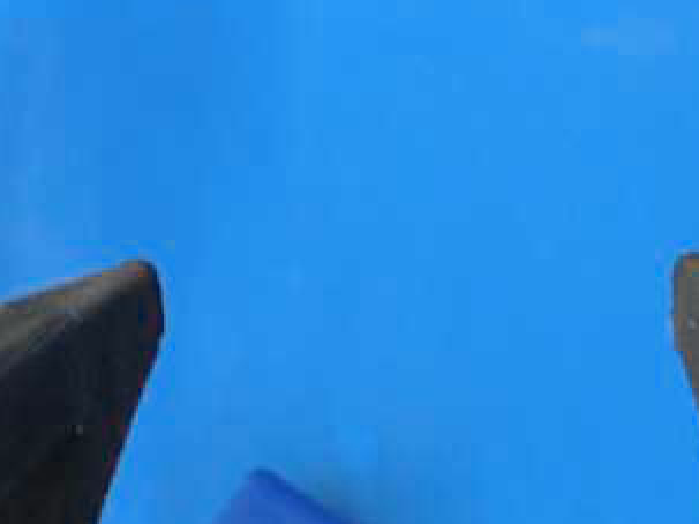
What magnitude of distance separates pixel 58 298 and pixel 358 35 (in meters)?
0.34

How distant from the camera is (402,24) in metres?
0.47

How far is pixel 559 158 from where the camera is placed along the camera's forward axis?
0.45 metres

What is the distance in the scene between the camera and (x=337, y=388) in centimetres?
42.4

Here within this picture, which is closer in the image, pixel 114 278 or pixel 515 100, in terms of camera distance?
pixel 114 278

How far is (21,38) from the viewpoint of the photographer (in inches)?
18.32

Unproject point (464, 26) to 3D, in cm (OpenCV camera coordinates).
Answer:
(3.6, -7.4, 46.6)

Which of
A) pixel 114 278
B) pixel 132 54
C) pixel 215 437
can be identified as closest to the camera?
pixel 114 278

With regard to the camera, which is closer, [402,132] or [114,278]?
[114,278]

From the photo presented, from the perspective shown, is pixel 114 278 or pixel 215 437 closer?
pixel 114 278

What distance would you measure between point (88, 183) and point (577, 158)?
146 mm

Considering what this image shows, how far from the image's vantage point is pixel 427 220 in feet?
1.45

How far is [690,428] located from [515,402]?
5.0 centimetres

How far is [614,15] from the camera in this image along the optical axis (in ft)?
1.53

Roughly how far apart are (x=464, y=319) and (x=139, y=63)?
12.8 cm

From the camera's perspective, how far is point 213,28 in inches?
18.36

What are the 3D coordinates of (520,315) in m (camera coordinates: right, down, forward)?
(0.049, 0.015, 0.433)

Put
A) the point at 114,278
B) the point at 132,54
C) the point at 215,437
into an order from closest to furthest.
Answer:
the point at 114,278 → the point at 215,437 → the point at 132,54

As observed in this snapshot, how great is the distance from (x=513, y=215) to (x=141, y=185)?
11.0cm

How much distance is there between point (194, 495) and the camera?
41.3 cm

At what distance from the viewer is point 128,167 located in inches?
17.68

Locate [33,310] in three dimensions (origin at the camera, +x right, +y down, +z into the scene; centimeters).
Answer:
(-2.7, 0.4, 13.2)

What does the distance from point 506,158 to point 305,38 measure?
0.241 ft
